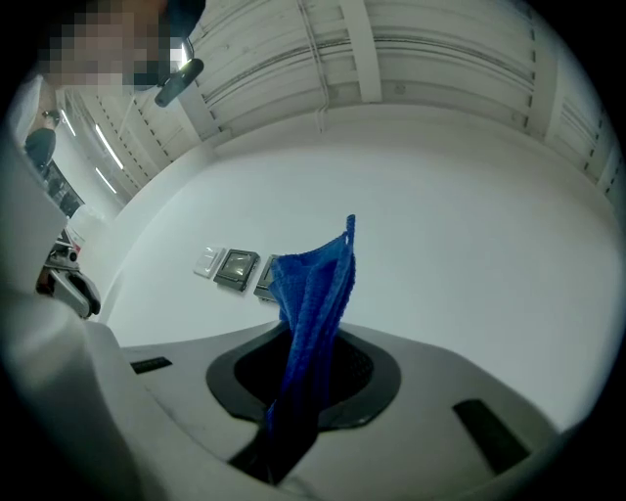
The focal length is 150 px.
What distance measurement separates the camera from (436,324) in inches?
6.06

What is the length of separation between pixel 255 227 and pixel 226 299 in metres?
0.193

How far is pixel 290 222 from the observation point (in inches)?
13.49

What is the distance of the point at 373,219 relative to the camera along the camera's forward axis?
0.906ft

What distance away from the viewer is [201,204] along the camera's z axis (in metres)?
0.595

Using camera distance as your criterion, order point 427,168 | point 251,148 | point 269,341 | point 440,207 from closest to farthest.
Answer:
point 269,341, point 440,207, point 427,168, point 251,148

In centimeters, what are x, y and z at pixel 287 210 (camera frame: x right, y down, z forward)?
(-7.0, -9.8, 37.3)

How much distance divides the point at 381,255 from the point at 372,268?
2.9 cm

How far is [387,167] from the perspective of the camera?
1.212 feet

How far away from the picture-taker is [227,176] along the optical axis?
71.4 centimetres

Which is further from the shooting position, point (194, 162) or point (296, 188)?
point (194, 162)

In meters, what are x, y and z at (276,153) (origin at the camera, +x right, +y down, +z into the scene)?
(-0.201, -0.512, 0.700)

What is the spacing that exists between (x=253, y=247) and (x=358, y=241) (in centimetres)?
23.0

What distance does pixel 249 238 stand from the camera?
1.155 ft

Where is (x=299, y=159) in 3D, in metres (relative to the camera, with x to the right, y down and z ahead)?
(-0.059, -0.375, 0.561)

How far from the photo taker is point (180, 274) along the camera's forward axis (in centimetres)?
35.6

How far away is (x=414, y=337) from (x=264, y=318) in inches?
8.81

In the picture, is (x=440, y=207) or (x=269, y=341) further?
(x=440, y=207)

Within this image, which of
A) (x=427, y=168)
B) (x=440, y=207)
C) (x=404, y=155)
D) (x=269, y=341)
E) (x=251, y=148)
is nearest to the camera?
(x=269, y=341)

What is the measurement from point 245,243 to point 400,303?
0.343m

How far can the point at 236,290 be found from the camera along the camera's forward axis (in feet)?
0.895

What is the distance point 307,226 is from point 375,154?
376 millimetres

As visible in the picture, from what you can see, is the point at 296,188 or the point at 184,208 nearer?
the point at 296,188
